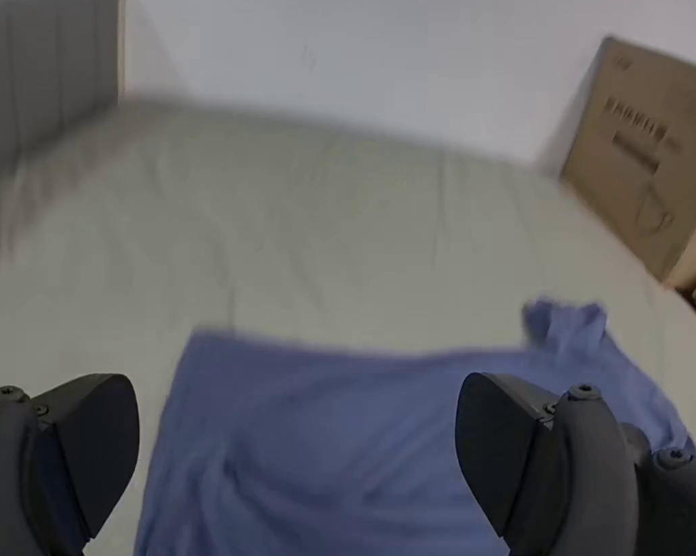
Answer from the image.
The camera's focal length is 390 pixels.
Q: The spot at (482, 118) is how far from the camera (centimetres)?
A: 108.5 centimetres
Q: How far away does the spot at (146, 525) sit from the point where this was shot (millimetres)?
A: 254 millimetres
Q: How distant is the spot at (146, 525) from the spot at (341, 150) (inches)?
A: 34.0 inches
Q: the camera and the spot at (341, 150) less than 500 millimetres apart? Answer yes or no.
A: no
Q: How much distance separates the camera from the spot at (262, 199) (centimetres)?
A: 66.4 centimetres
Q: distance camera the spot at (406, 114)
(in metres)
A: 1.076 metres
